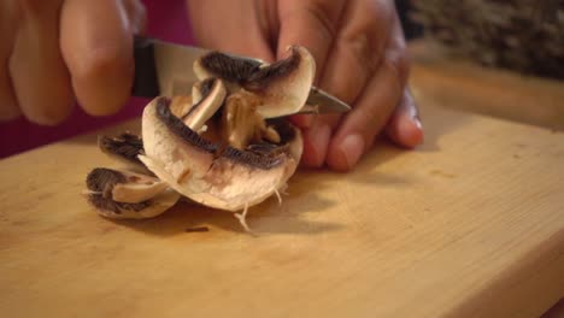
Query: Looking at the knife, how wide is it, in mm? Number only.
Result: 18
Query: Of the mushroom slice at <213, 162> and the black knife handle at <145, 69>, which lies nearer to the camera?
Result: mushroom slice
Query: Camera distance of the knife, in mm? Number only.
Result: 398
